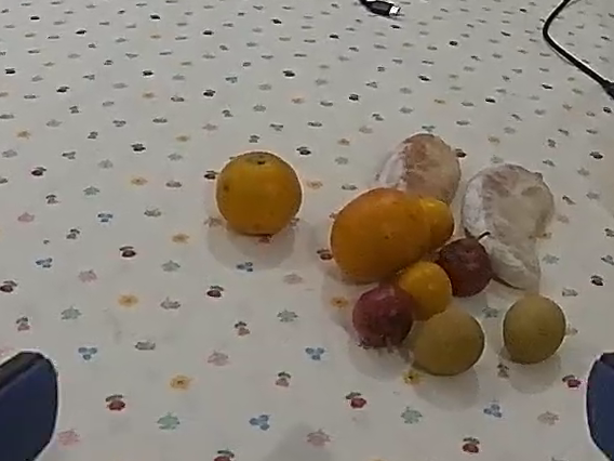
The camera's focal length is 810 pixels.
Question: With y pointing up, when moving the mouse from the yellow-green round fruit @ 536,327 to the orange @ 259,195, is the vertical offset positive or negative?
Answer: Positive

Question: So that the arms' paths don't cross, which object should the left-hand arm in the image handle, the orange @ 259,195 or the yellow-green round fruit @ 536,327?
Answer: The orange

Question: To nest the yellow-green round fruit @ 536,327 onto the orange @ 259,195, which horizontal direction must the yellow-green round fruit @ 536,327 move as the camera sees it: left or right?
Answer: Left

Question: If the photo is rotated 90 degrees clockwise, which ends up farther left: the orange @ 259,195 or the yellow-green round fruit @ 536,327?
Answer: The yellow-green round fruit

